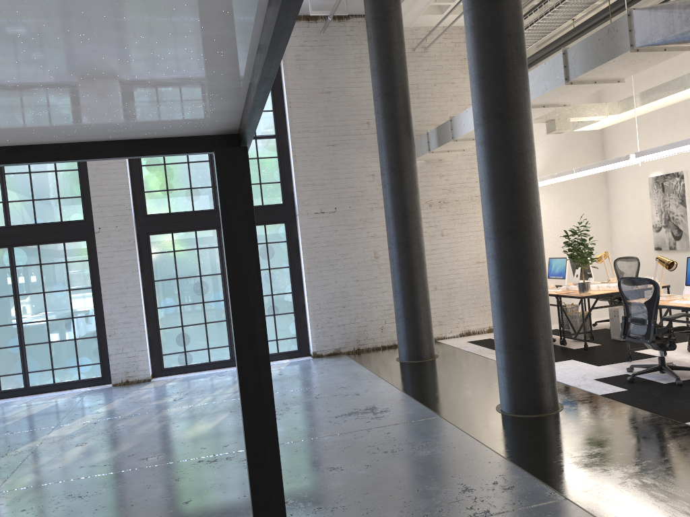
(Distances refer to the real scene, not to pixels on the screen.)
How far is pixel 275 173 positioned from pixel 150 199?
6.51ft

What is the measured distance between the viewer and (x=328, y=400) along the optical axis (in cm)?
668

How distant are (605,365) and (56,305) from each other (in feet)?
25.1

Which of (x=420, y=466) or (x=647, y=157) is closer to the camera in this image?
(x=420, y=466)

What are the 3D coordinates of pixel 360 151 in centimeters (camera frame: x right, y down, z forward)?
(24, -189, 965)

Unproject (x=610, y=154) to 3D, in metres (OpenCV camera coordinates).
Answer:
(4.66, -1.99, 10.51)

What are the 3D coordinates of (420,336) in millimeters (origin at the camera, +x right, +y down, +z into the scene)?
(1056, 964, 8395)

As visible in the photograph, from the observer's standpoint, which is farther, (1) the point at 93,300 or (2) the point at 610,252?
(2) the point at 610,252

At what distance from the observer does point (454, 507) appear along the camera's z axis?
370cm

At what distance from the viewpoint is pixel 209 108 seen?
2.44 meters

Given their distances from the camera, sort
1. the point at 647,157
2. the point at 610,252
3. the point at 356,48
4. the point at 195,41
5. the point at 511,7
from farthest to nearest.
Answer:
the point at 610,252 > the point at 356,48 > the point at 647,157 > the point at 511,7 > the point at 195,41

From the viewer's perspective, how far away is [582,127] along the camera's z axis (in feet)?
28.8

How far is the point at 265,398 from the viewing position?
288cm

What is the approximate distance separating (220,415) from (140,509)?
234 cm

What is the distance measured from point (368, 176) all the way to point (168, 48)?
805cm

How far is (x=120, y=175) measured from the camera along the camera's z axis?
348 inches

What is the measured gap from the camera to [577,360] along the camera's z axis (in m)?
7.42

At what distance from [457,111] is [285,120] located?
2884mm

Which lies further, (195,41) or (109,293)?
(109,293)

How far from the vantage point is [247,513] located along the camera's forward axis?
3910 millimetres

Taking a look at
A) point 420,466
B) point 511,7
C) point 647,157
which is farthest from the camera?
point 647,157

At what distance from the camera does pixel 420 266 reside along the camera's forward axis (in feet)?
27.6

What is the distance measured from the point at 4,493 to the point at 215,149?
3718mm
